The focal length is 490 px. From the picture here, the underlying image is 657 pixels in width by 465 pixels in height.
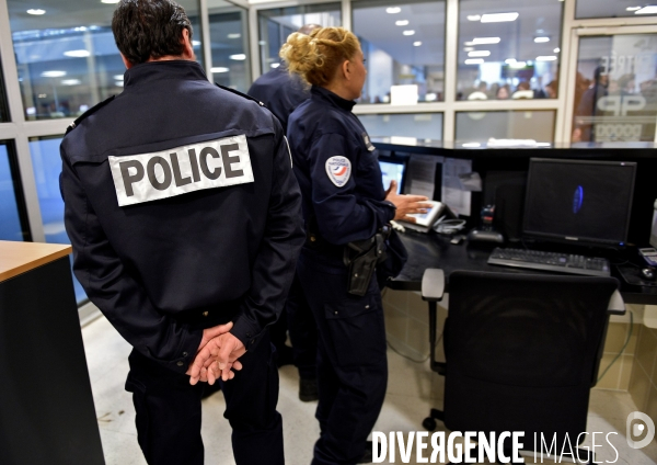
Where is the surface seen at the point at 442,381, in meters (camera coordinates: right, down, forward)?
(0.53, 0.68, 2.25)

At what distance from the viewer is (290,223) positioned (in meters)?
1.21

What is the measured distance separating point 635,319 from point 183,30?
2006 millimetres

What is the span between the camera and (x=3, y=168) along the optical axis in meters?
2.44

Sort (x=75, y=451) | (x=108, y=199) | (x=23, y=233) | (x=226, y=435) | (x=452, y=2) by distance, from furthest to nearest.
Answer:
(x=452, y=2) → (x=23, y=233) → (x=226, y=435) → (x=75, y=451) → (x=108, y=199)

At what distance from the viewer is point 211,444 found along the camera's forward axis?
74.3 inches

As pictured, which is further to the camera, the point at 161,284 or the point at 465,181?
the point at 465,181

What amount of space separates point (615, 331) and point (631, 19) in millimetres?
3560

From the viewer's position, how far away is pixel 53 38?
2.81 meters

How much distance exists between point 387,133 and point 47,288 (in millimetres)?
4259

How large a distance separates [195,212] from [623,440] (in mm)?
1778

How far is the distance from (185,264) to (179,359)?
8.6 inches

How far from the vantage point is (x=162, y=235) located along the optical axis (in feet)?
3.43

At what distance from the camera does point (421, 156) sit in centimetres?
240

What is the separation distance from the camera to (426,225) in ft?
7.09

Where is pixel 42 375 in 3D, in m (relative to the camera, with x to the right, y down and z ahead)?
(-0.78, 0.39, 1.33)

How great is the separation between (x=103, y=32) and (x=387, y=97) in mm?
2850

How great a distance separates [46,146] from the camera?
272cm

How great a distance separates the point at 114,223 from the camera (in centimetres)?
101

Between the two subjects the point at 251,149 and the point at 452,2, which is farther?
the point at 452,2

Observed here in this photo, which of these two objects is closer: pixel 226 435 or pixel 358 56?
pixel 358 56

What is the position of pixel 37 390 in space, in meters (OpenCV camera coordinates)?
(-0.78, 0.43, 1.32)

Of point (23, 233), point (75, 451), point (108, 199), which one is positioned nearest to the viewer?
point (108, 199)
